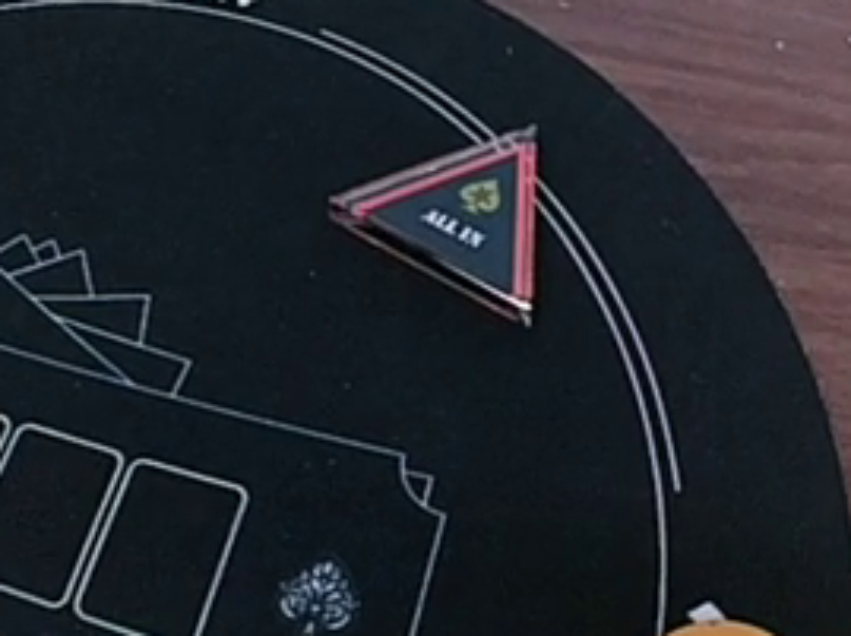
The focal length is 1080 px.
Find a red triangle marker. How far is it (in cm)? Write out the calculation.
Position in the image: (453, 216)
Edge pixels: (340, 224), (533, 224)
Apparent size = 533 - 340 = 193 px
True size: about 5.7 cm
Distance = focal length * true size / apparent size = 1080 * 5.7 / 193 = 31.9 cm
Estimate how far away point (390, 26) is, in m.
0.371
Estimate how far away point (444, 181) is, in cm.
32.1
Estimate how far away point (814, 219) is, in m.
0.338
